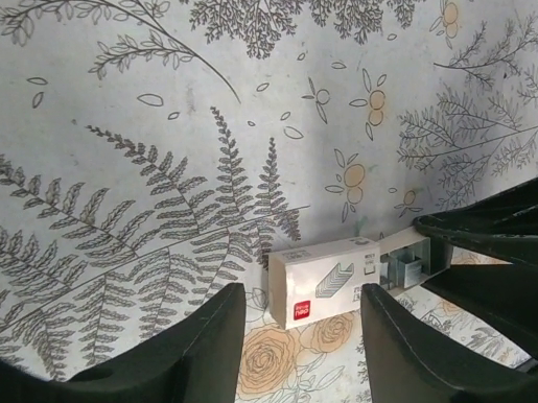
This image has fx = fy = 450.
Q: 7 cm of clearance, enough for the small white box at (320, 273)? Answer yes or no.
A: yes
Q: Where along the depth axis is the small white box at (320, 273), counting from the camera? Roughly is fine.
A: 20 cm
